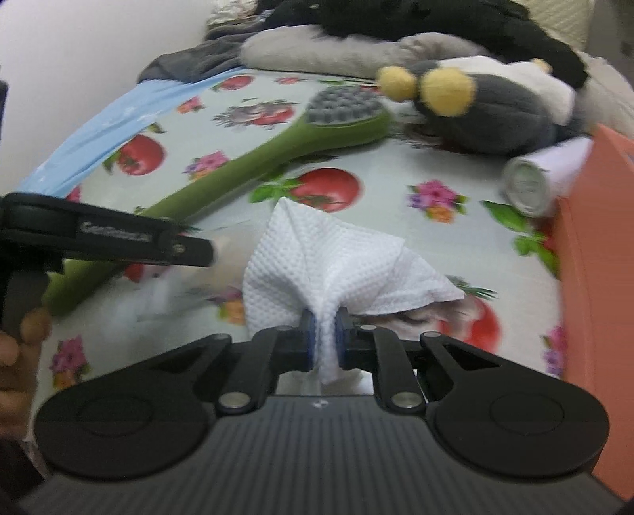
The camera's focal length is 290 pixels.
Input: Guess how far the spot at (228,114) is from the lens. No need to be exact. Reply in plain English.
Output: The spot at (228,114) has a depth from the camera of 16 inches.
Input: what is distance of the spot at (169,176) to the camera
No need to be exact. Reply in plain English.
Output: From the lens, the spot at (169,176) is about 12 inches away.
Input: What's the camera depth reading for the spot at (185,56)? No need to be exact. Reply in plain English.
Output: The camera's distance to the spot at (185,56) comes out to 24 inches.
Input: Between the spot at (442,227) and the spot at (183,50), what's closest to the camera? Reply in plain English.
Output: Between the spot at (442,227) and the spot at (183,50), the one that comes first in depth is the spot at (442,227).
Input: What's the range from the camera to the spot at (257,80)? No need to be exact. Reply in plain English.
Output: The depth of the spot at (257,80) is 19 inches.
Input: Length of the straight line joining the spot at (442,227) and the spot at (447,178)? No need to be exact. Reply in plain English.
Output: Straight-line distance, the spot at (442,227) to the spot at (447,178): 3 inches.
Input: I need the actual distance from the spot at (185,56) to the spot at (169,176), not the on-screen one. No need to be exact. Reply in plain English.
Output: As the crow flies, the spot at (185,56) to the spot at (169,176) is 22 inches.
